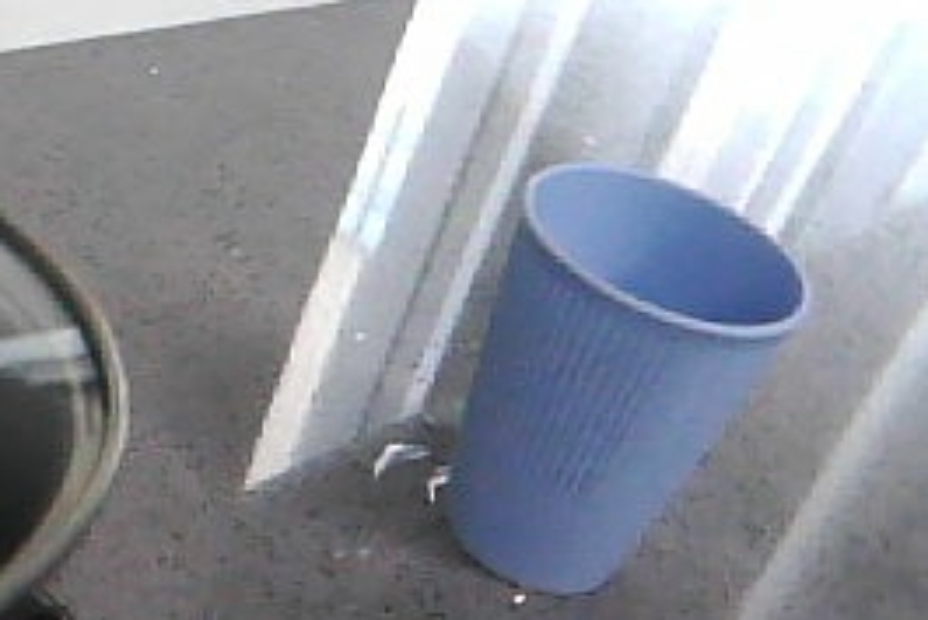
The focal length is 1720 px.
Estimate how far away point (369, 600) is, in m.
0.488
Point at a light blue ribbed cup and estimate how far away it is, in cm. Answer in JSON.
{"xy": [642, 313], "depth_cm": 43.2}
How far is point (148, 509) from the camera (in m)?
0.493
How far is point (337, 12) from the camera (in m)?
0.824
